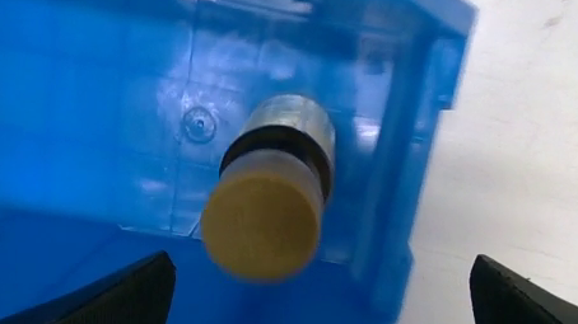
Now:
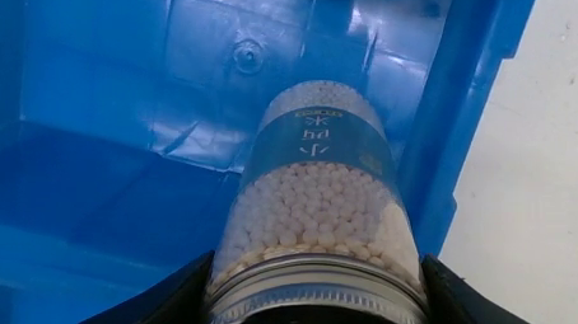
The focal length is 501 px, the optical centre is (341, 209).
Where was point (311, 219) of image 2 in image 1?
moved
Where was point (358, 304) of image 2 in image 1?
moved
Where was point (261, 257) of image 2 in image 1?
moved
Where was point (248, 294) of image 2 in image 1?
moved
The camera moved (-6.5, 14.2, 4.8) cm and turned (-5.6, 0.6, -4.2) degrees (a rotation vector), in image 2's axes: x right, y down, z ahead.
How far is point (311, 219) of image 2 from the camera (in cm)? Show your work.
Same point in image 1: it moved, so can't triangulate
Depth ≈ 11.3 cm
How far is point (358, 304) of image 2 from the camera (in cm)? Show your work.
Same point in image 1: it moved, so can't triangulate
Depth ≈ 9.0 cm
